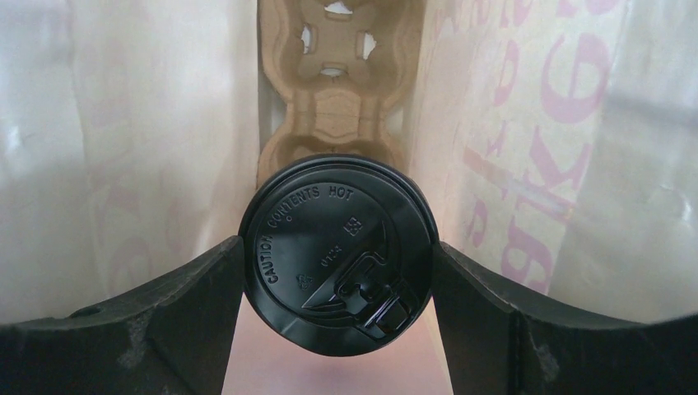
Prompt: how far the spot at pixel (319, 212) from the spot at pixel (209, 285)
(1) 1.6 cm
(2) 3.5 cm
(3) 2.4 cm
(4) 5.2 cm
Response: 4

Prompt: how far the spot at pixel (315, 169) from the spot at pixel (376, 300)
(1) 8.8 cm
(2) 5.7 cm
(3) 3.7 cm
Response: 2

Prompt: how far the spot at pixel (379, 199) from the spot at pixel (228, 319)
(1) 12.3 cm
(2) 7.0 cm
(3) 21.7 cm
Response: 2

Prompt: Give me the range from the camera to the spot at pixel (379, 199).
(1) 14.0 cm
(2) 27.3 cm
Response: 1

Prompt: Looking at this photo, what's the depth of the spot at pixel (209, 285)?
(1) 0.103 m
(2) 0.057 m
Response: 1

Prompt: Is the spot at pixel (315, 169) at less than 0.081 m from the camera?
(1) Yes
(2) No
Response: 2

